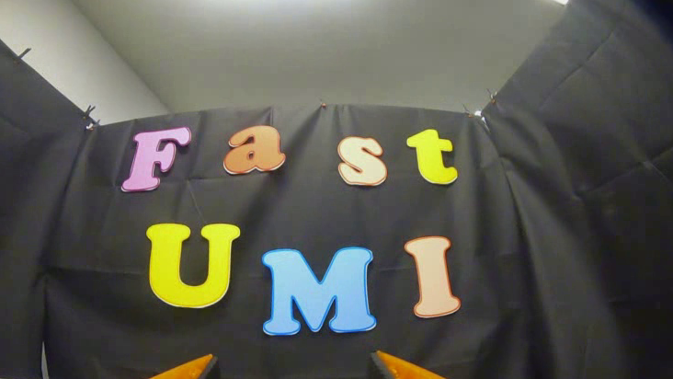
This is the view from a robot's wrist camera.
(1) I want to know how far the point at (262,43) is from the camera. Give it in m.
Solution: I'd estimate 1.954 meters.
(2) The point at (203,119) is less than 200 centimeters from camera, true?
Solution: yes
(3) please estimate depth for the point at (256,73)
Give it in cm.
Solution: It's roughly 221.7 centimeters from the lens.
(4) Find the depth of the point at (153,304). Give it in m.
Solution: The depth is 0.728 meters.
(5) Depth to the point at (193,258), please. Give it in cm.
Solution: 82.7 centimeters from the camera.
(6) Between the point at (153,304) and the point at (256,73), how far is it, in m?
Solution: About 2.115 meters.
